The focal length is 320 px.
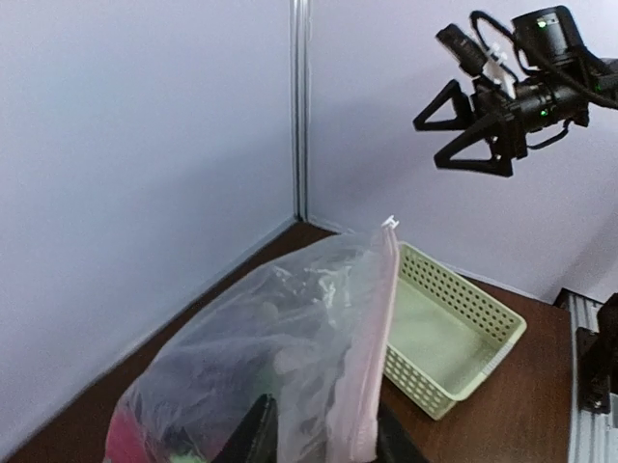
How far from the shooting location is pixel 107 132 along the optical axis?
0.380 metres

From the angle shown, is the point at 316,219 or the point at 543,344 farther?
the point at 316,219

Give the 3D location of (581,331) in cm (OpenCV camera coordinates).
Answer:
(53.0, 18.0, 48.5)

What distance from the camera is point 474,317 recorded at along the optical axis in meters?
0.514

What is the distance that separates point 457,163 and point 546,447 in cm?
42.3

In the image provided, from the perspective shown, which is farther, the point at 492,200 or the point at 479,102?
the point at 492,200

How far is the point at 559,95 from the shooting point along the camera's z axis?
24.9 centimetres

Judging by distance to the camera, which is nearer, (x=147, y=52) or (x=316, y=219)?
(x=147, y=52)

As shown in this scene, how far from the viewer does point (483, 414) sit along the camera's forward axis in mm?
390

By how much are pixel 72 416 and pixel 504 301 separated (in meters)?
0.817

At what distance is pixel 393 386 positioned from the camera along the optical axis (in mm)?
445

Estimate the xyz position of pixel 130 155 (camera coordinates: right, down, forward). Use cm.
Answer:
(-28.3, -13.0, 42.7)

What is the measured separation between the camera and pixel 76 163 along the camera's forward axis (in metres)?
0.352

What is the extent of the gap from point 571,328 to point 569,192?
0.275 metres

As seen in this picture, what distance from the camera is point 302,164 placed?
0.807 metres

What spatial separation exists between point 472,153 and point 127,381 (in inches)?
29.65

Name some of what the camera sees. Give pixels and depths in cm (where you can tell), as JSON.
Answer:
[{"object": "metal post", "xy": [300, 106], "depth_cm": 72.9}, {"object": "bag", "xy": [270, 357]}, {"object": "zipper", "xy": [375, 357]}]

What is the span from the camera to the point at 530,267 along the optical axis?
0.620m
